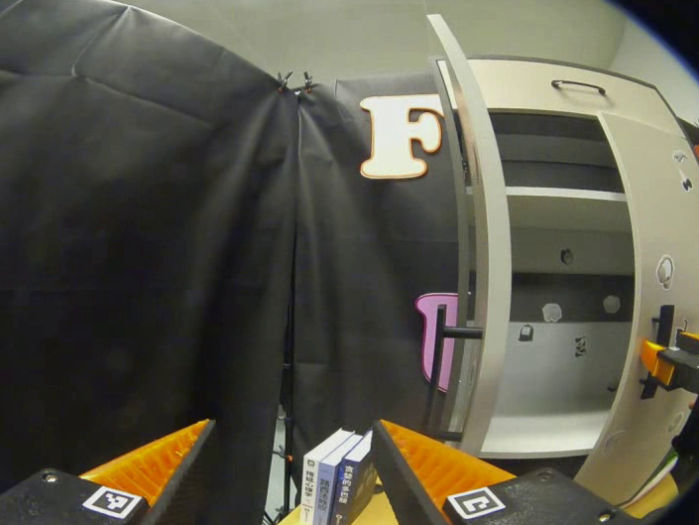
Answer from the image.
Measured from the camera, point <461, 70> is 19.8 centimetres away.
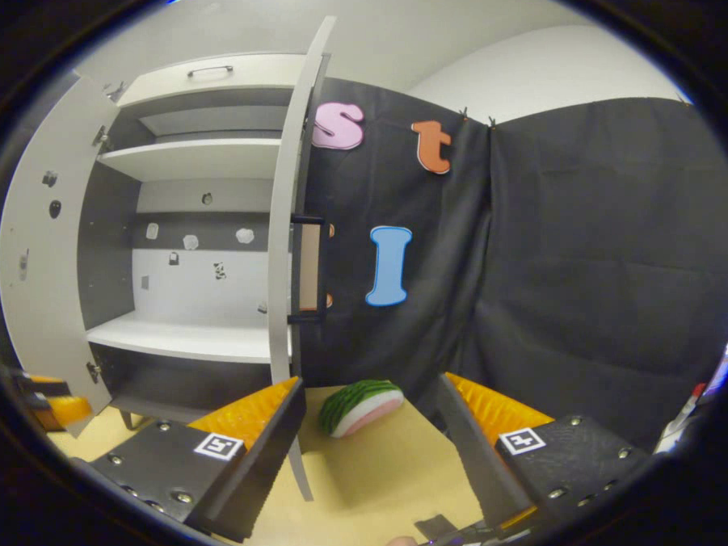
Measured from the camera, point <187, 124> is 49.2 centimetres away.
